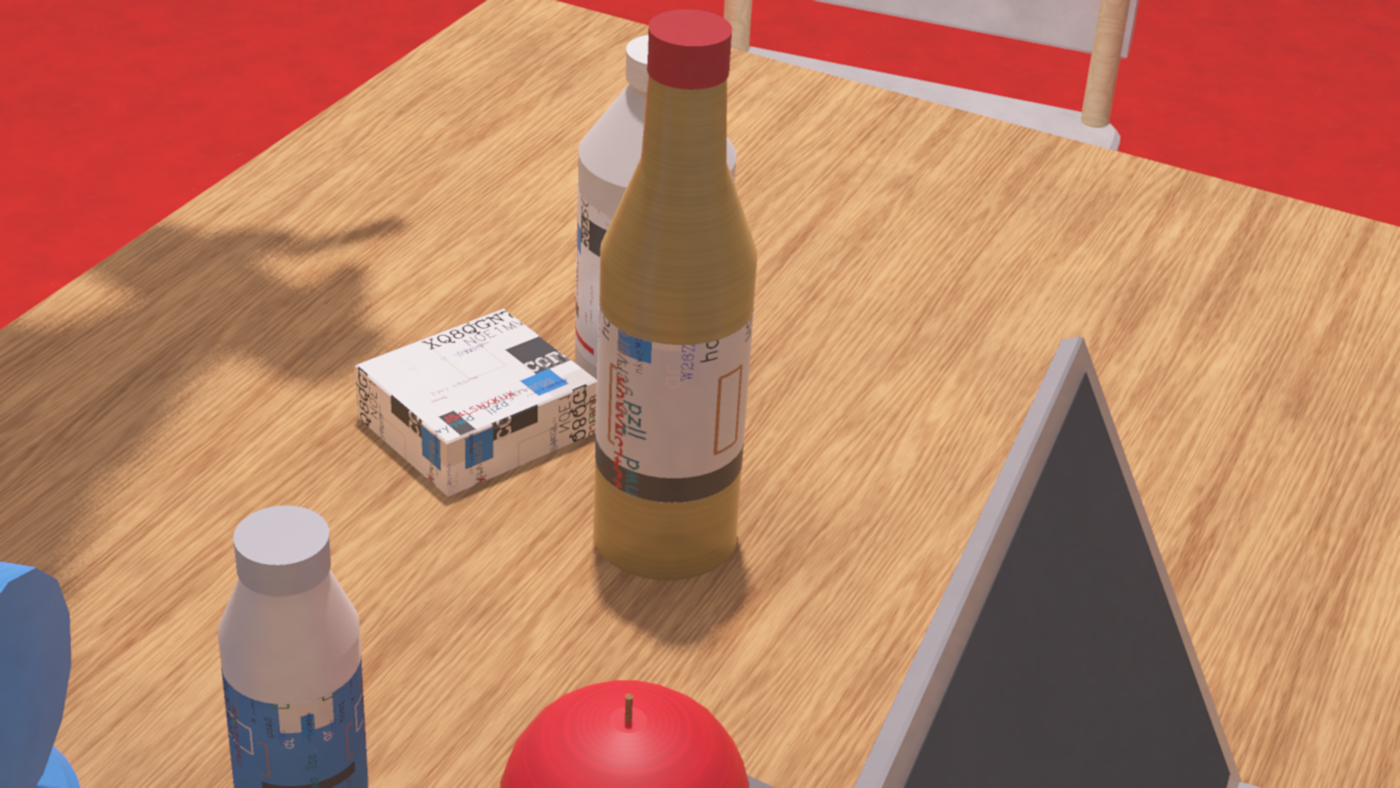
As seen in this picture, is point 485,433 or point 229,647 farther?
point 485,433

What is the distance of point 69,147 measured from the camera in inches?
115.69

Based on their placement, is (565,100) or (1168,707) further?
(565,100)

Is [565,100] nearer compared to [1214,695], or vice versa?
[1214,695]

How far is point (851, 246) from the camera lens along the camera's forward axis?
109.7 cm

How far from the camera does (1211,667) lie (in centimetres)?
84.6

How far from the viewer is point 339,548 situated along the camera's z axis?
34.64 inches

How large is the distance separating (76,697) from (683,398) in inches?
9.96

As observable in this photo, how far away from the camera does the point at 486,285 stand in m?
1.049

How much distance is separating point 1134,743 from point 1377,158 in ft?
8.493

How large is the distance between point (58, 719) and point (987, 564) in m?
0.307

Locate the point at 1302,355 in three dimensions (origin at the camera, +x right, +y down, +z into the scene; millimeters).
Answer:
(290, -19, 1033)

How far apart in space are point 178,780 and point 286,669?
0.110 metres

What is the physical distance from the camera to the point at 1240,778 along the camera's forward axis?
77.9 centimetres

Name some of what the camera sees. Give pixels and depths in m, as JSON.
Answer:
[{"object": "bottle", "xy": [675, 322], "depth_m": 0.802}]

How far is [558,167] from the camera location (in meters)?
1.149

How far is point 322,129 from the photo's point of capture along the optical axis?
1171 millimetres

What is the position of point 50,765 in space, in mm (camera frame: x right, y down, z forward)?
(-219, 125, 724)
